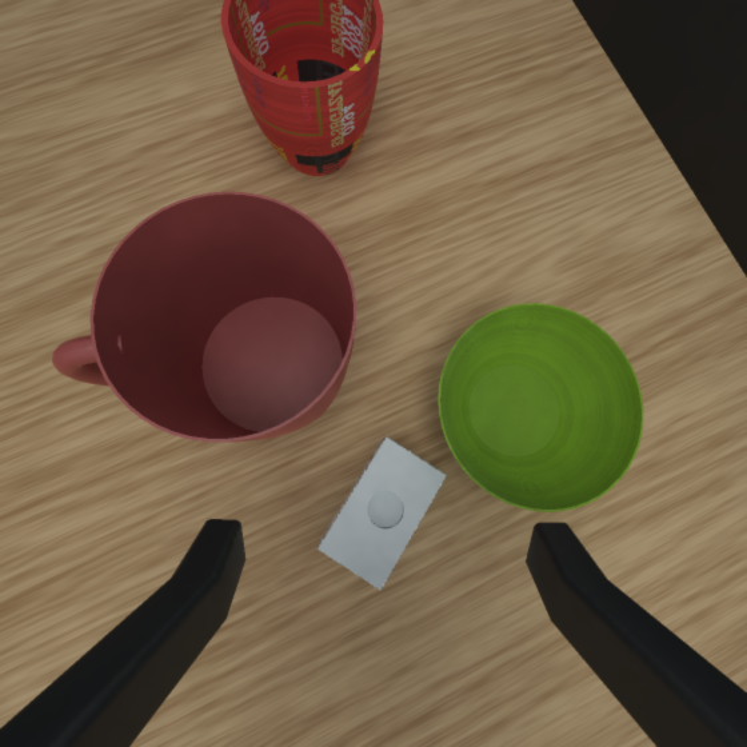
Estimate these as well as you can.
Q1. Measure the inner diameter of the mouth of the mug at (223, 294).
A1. ~85 mm

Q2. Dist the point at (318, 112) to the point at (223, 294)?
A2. ~95 mm

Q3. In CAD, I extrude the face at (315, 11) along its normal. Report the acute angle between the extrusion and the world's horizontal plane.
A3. ~3 deg

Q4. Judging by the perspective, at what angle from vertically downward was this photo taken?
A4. ~11 deg

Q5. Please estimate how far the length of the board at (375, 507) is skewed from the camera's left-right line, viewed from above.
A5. ~58 deg

